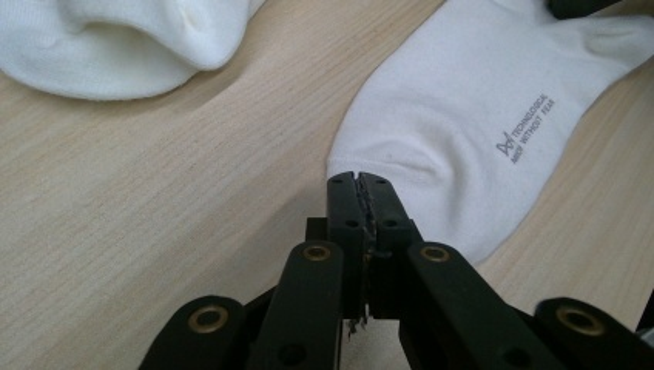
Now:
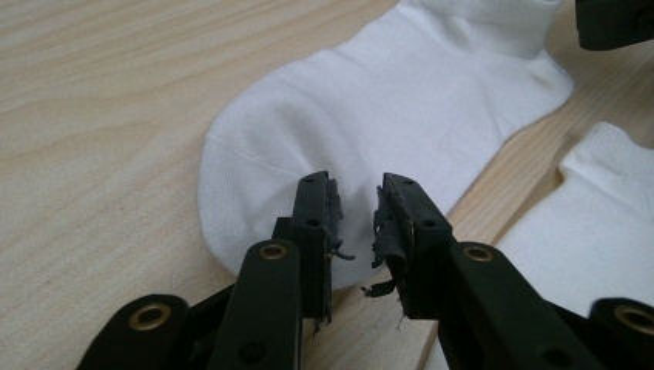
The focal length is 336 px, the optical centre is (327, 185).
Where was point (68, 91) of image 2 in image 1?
out of view
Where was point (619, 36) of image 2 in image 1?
out of view
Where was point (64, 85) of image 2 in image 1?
out of view
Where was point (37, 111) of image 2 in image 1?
out of view
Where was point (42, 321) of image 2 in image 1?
out of view
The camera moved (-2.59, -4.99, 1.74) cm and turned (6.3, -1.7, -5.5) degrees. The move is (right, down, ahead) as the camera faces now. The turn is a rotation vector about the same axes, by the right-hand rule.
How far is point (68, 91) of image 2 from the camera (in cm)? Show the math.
In image 1: out of view, so can't triangulate
Estimated depth ≈ 11.6 cm
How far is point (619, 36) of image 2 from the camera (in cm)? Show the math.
In image 1: out of view, so can't triangulate
Estimated depth ≈ 14.0 cm
